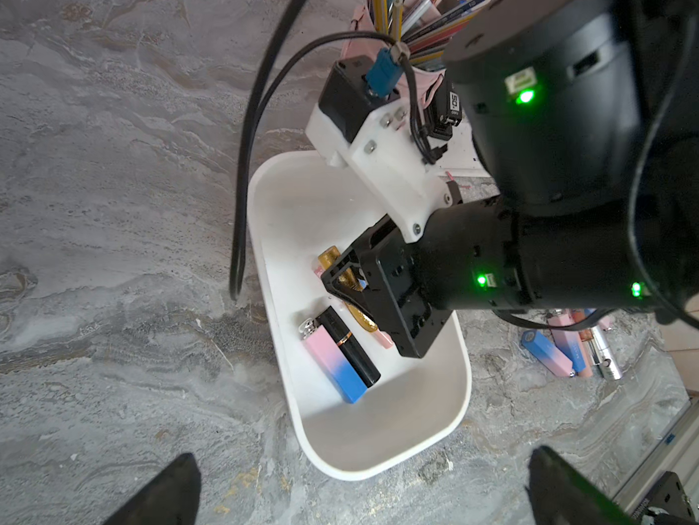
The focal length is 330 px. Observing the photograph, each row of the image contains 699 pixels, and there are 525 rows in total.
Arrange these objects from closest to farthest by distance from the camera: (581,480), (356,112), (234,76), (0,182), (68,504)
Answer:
(581,480) < (356,112) < (68,504) < (0,182) < (234,76)

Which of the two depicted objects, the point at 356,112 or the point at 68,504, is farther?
the point at 68,504

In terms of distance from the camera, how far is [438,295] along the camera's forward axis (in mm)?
178

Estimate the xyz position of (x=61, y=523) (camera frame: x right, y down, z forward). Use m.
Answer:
(-0.186, 0.159, 0.220)

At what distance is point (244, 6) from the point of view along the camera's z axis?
388 millimetres

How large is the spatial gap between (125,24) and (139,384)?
1.011 ft

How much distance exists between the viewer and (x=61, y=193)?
0.895ft

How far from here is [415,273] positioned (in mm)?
186

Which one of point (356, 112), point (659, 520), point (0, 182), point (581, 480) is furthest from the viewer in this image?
point (659, 520)

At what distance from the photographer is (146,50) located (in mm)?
331

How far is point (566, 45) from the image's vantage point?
86 millimetres

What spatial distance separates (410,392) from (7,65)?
1.401 ft

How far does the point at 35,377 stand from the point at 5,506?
0.238 ft

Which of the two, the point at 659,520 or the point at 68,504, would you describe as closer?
the point at 68,504

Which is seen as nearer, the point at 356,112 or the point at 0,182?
the point at 356,112

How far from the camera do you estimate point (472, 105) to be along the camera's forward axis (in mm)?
109

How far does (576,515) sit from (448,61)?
0.12 metres

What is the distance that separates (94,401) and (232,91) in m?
0.28

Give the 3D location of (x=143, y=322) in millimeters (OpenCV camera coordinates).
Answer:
(-160, 44, 268)

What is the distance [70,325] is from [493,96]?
0.30 meters

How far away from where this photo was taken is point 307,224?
340 millimetres

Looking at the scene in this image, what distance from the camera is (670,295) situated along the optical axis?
104 mm

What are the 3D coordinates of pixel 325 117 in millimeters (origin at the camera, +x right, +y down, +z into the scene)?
(-12, -72, 181)
